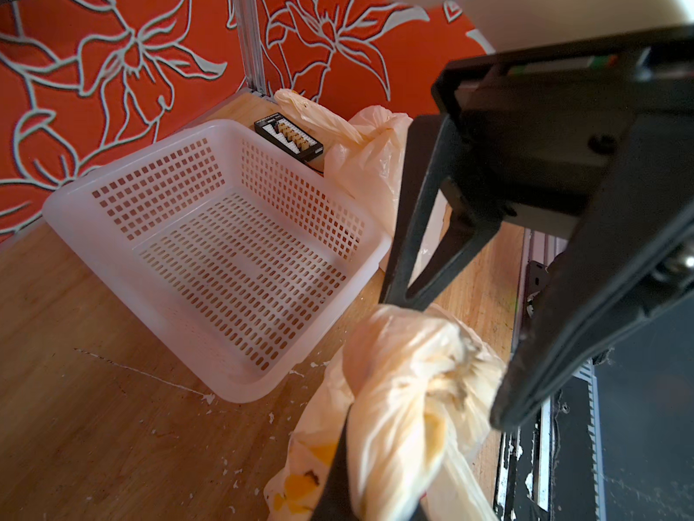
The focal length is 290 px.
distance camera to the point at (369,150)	37 centimeters
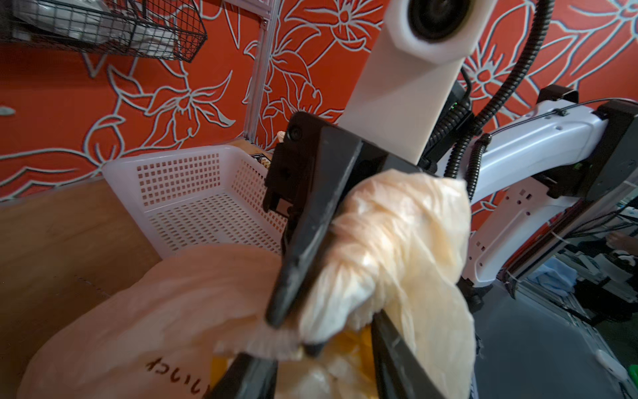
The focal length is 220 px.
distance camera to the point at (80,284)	32 centimeters
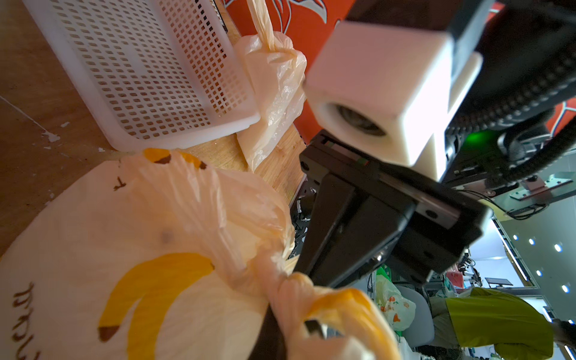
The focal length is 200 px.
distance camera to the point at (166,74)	38 centimeters
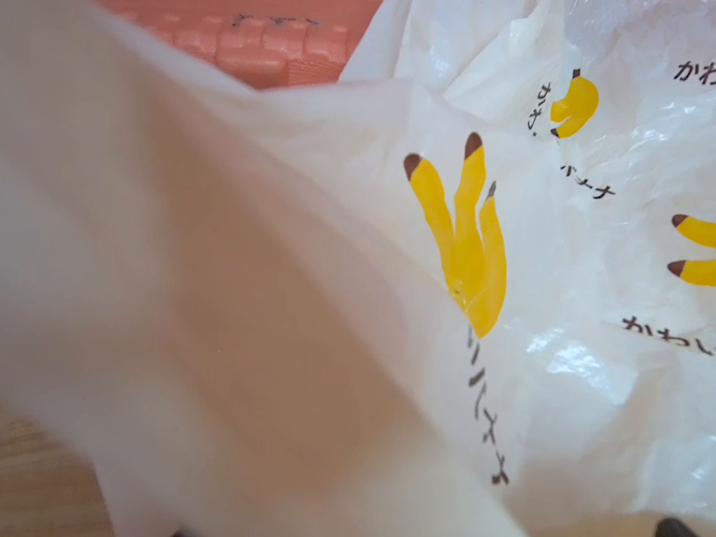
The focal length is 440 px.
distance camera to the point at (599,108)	20 centimeters
